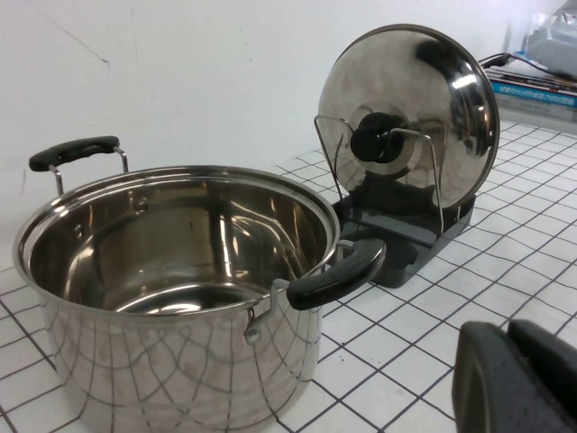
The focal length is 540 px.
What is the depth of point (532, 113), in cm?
108.1
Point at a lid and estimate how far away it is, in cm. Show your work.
Location: (406, 77)
Edge pixels: (390, 26), (424, 211)
Span in pixels = √((424 - 390)² + (211 - 26)²) = 188 px
Physical span ≈ 19.6 cm
Depth = focal length · physical span / span in pixels = 540 · 19.6 / 188 = 56.3 cm
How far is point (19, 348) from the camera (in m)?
0.480
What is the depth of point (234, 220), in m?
0.499
